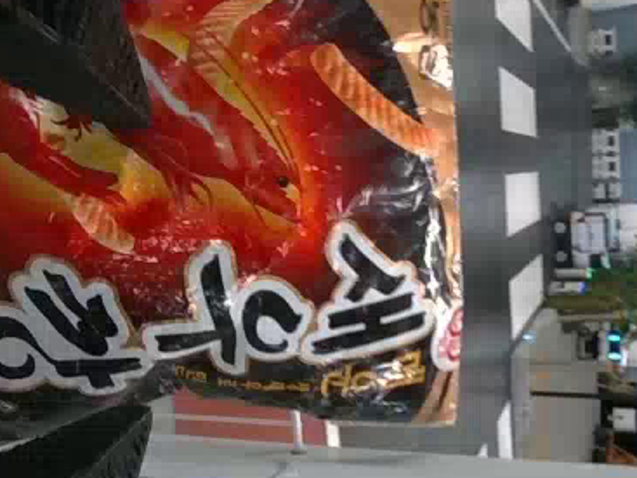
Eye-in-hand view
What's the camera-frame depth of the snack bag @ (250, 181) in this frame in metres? approximately 0.187 metres
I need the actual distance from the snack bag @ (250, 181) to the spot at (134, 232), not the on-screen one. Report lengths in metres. approximately 0.032 metres
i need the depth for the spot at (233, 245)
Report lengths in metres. approximately 0.188 metres
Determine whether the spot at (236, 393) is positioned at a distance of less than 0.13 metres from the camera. no
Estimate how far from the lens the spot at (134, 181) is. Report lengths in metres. approximately 0.183 metres
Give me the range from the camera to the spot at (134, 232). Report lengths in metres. approximately 0.182 metres
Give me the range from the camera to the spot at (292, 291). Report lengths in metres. approximately 0.191 metres
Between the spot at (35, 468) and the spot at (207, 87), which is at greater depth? the spot at (207, 87)
